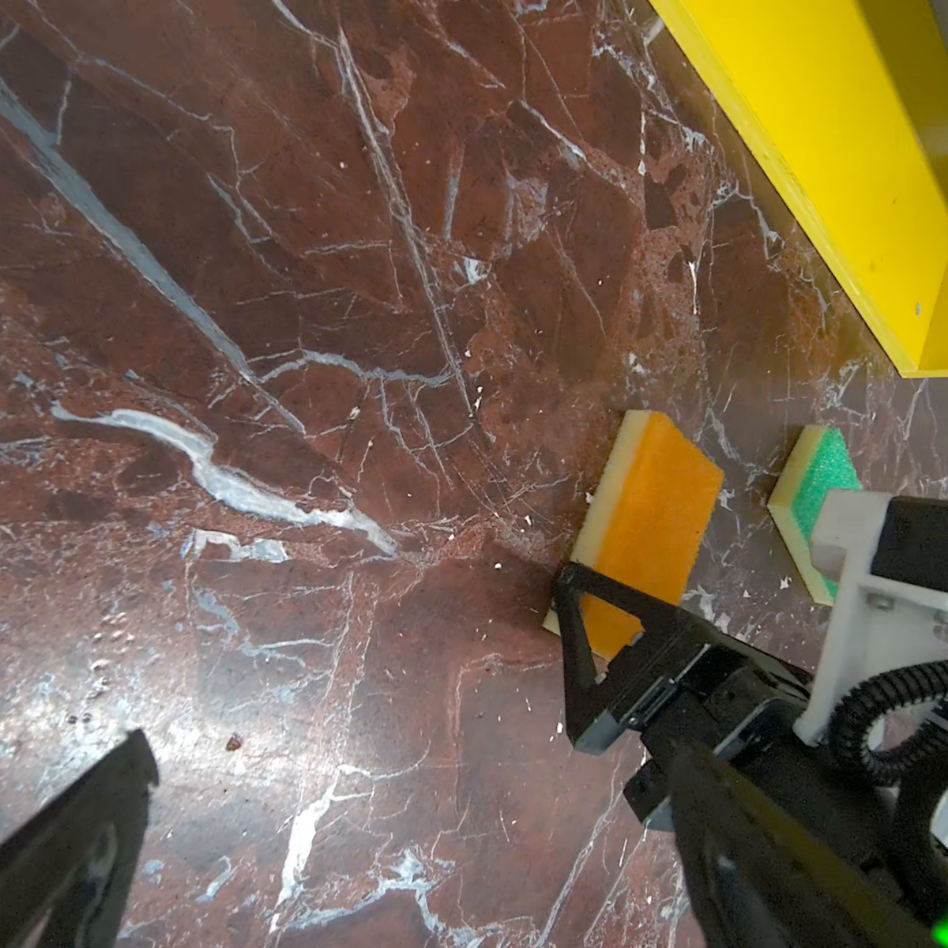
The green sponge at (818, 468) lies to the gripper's right.
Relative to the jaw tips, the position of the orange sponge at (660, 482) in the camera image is higher.
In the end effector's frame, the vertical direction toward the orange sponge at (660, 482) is down.
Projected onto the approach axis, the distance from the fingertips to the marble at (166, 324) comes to 10.9 centimeters.
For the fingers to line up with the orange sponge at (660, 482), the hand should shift 12.8 centimeters right.
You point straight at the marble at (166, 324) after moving 7.7 centimeters left and 5.1 centimeters up.
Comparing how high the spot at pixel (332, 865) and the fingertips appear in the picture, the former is lower.
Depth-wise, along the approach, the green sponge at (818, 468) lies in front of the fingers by 25.3 centimeters.
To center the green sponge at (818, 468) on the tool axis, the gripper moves 27.4 centimeters right and 7.0 centimeters down.
